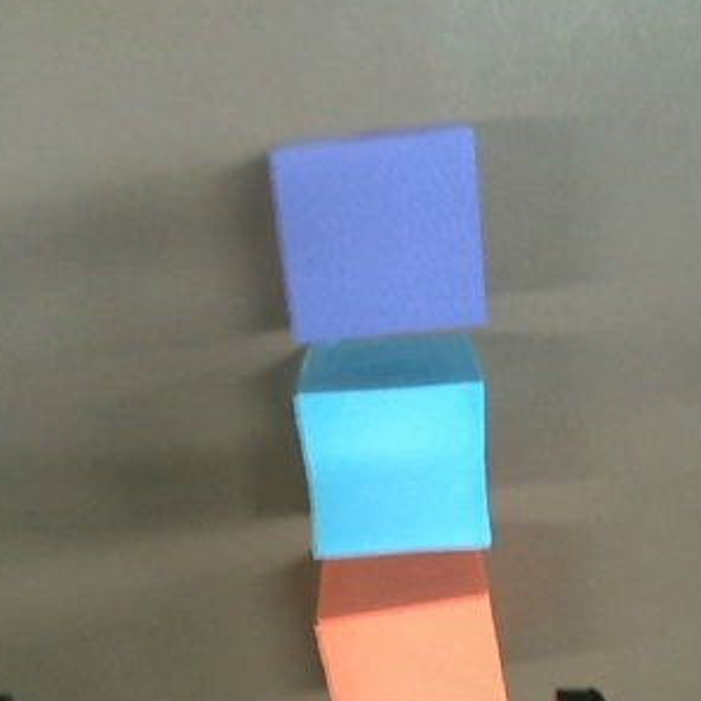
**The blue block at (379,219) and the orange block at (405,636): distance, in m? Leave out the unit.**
0.147

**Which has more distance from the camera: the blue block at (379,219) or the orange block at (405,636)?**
orange block

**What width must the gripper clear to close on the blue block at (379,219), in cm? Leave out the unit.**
6.1

